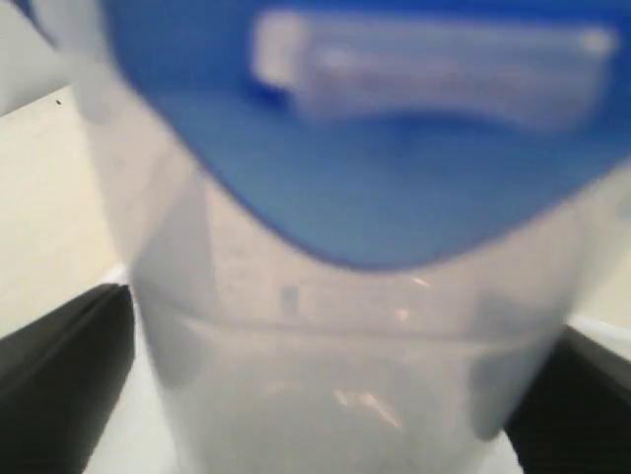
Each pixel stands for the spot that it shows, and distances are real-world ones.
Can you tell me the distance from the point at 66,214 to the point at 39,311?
7.7 cm

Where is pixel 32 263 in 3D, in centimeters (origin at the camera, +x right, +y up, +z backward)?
(-14.4, -2.5, -25.1)

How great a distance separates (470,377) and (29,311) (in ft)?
0.65

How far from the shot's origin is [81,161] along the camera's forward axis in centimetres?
33.4

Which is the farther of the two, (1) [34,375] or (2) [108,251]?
(2) [108,251]

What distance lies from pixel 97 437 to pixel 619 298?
0.740 ft

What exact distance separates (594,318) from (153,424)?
189 millimetres

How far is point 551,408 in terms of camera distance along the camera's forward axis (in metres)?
0.09

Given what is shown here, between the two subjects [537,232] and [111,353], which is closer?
[111,353]

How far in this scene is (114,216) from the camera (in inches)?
11.02

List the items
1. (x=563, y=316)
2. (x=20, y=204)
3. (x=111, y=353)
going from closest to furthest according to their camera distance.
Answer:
1. (x=111, y=353)
2. (x=563, y=316)
3. (x=20, y=204)

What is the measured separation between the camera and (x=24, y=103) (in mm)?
411

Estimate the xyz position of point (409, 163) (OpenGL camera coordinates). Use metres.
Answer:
(0.057, 0.031, -0.288)

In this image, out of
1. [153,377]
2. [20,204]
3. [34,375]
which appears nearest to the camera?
[34,375]

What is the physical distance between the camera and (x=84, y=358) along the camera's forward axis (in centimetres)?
9.6

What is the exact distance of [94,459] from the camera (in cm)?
16.8

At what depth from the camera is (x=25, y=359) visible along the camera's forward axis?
0.256 feet

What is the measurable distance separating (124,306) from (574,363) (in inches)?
3.69

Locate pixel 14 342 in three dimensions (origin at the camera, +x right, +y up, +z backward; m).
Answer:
(-0.051, -0.022, -0.084)

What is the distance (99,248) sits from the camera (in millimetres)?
260

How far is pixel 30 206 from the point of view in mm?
291

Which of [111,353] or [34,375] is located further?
[111,353]
